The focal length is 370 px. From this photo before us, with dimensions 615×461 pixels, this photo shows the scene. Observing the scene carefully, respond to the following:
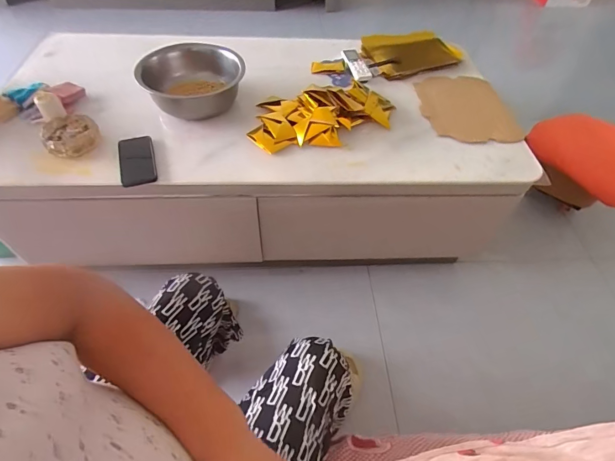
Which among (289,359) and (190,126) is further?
(190,126)

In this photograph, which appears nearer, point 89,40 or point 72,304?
point 72,304

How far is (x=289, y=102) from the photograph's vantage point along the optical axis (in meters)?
0.971

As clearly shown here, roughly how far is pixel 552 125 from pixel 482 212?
62.3cm

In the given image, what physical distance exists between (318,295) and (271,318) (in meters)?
0.166

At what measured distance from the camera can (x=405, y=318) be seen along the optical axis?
1164mm

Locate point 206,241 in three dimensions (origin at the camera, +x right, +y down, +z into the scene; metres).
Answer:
(-0.279, 0.031, 1.012)

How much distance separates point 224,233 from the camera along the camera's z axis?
990 millimetres

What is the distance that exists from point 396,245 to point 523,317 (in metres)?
0.484

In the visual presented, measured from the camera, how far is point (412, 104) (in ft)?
3.451

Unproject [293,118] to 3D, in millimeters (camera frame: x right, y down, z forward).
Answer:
(-36, -292, 952)

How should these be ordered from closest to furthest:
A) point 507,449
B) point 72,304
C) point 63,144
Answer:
point 72,304 → point 507,449 → point 63,144

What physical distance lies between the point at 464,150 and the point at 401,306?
1.718 feet

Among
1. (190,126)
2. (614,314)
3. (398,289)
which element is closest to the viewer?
(190,126)

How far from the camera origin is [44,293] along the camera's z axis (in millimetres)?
337

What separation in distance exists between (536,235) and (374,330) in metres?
0.829

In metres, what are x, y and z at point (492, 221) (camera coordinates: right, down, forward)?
(0.491, -0.024, 0.970)

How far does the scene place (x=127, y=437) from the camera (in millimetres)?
301

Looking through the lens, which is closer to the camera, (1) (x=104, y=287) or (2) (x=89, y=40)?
(1) (x=104, y=287)

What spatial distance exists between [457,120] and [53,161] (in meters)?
1.107

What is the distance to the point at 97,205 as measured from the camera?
2.921 ft

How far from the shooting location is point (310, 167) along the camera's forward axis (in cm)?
87.0

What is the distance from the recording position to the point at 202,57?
1029mm
